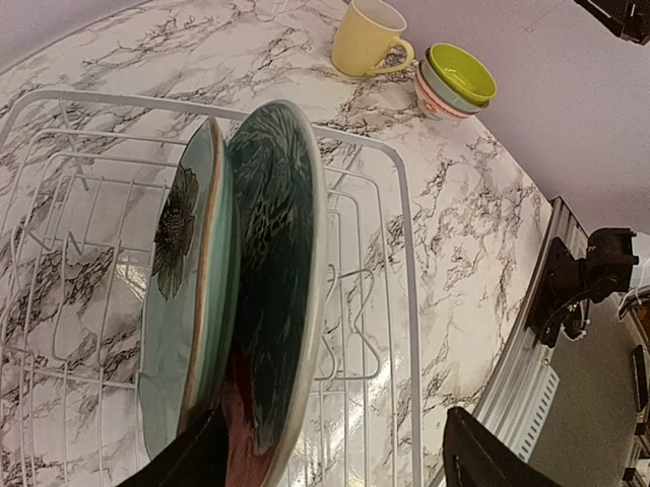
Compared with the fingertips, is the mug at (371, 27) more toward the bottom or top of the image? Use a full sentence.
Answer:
The mug at (371, 27) is closer to the top edge than the fingertips.
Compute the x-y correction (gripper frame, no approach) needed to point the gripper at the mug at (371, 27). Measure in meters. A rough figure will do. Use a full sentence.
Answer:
The alignment correction needed for the mug at (371, 27) in the gripper's own frame is 0.05 meters right and 0.19 meters up.
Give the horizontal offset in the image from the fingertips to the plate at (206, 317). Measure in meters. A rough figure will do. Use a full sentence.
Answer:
The left-right offset of the plate at (206, 317) with respect to the end effector is 0.04 meters left.
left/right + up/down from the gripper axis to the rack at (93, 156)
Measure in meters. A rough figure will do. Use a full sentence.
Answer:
In the gripper's frame, pointing the fingers straight at the rack at (93, 156) calls for a shift of 0.23 meters left and 0.06 meters up.
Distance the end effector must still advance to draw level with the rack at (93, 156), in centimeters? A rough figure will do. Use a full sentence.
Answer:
Only counting the approach direction, the rack at (93, 156) is forward of the fingertip plane by 22 centimeters.
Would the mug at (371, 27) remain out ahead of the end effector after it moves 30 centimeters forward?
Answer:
yes
